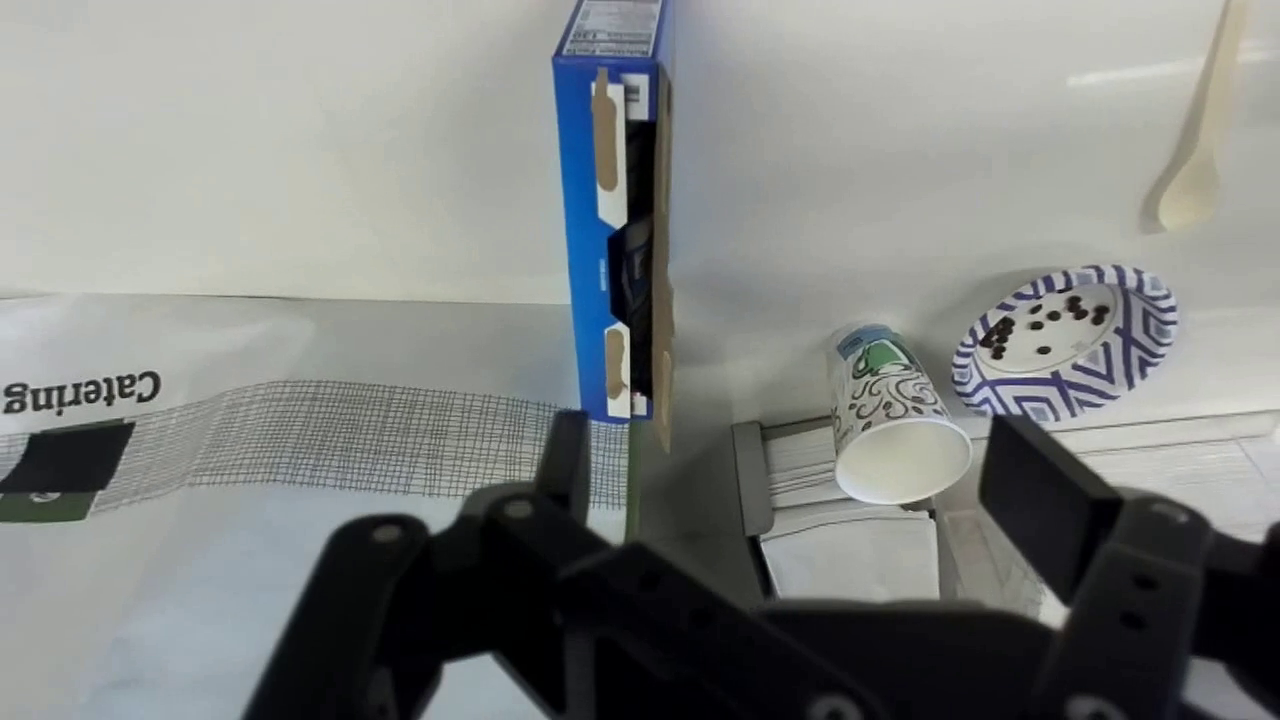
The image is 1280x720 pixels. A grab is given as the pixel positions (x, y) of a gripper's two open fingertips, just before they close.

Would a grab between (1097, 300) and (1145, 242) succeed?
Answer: Yes

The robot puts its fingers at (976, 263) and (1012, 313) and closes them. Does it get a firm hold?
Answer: Yes

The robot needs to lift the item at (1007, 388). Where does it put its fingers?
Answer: [[1102, 303], [1173, 269]]

